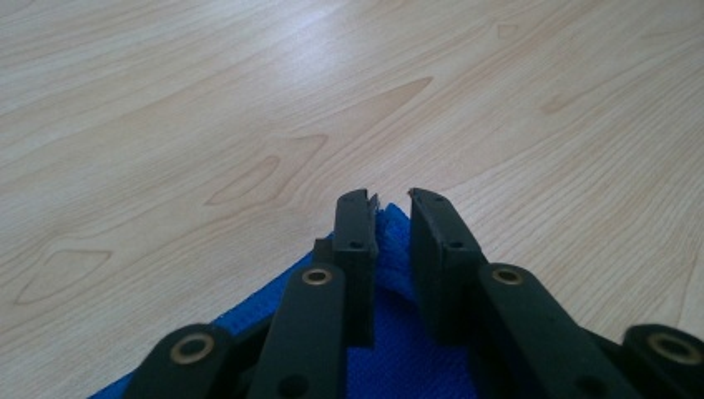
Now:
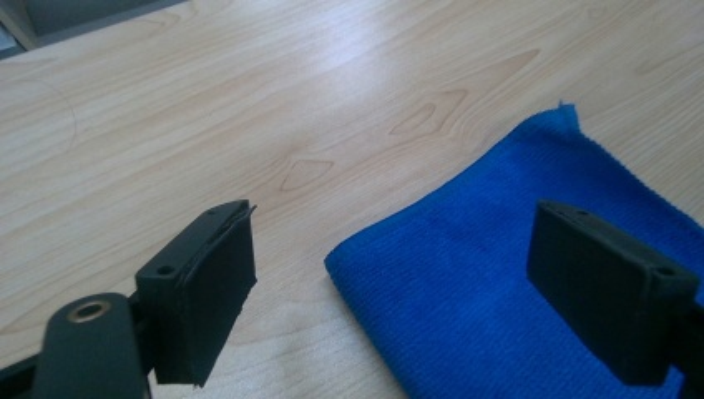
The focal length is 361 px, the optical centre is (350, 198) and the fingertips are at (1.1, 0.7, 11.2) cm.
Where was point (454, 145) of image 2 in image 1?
[292, 220]
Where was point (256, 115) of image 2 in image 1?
[16, 176]
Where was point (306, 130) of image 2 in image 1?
[84, 200]
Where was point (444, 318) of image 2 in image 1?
out of view
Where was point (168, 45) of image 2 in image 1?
out of view
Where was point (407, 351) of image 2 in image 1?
out of view
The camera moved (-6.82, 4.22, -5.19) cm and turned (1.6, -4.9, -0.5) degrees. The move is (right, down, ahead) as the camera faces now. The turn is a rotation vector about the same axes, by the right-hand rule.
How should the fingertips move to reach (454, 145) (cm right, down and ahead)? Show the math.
Match in image 1: (292, 220)
Lens distortion: small
With the camera's turn undone = (292, 220) rotated by (-1.6, 4.9, 0.5) degrees = (323, 230)
Shift in x = 323 - 454 = -131 px
Pixels from centre = 323 - 350 = -27 px
Depth = (focal length * move right - pixels from centre * move ahead) / shift = (361 * (-6.82) - (-27) * (-5.19)) / (-131) = (-2462.02 - 140.13) / (-131) = -2602.15 / (-131) = 19.9 cm
Right of the camera = (x - centre x) * depth / focal length = (454 - 350) * 19.9 / 361 = 5.7 cm
Down from the camera = (y - centre y) * depth / focal length = (145 - 198) * 19.9 / 361 = -2.9 cm
From the fingertips = (right, down, depth) - fingertips = (5.7, -2.9, 19.9) - (1.1, 0.7, 11.2) = (4.6, -3.6, 8.7) cm
Between the fingers? no
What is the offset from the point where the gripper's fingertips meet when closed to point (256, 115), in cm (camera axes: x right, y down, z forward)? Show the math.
Match in image 1: (16, 176)
Lens distortion: small
With the camera's turn undone = (16, 176) rotated by (-1.6, 4.9, 0.5) degrees = (70, 185)
Shift in x = 70 - 256 = -186 px
Pixels from centre = 70 - 350 = -280 px
Depth = (focal length * move right - pixels from centre * move ahead) / shift = (361 * (-6.82) - (-280) * (-5.19)) / (-186) = (-2462.02 - 1453.2) / (-186) = -3915.22 / (-186) = 21.0 cm
Right of the camera = (x - centre x) * depth / focal length = (256 - 350) * 21.0 / 361 = -5.5 cm
Down from the camera = (y - centre y) * depth / focal length = (115 - 198) * 21.0 / 361 = -4.8 cm
From the fingertips = (right, down, depth) - fingertips = (-5.5, -4.8, 21.0) - (1.1, 0.7, 11.2) = (-6.6, -5.5, 9.8) cm
Between the fingers? no
